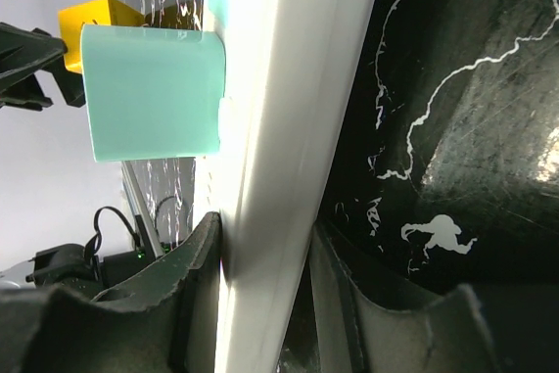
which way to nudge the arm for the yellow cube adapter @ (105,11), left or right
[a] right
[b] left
b
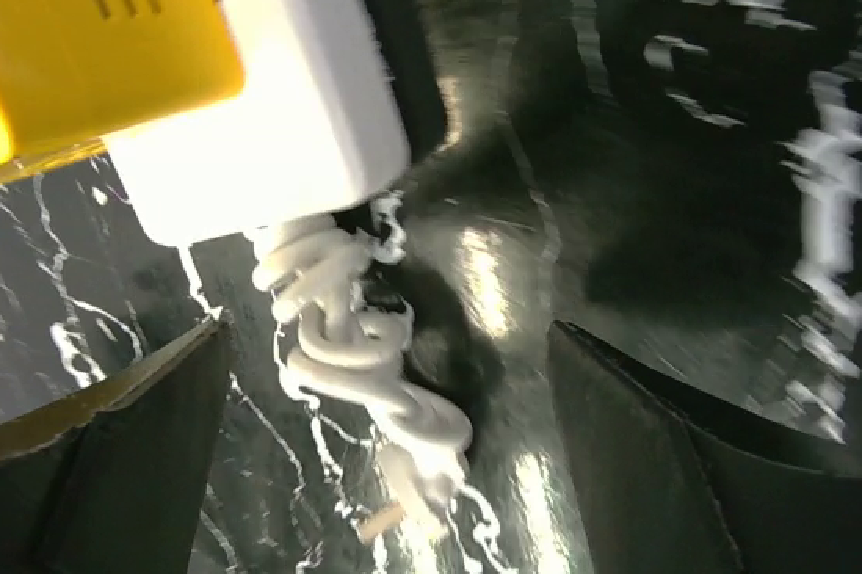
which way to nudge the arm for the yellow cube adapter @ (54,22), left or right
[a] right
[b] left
b
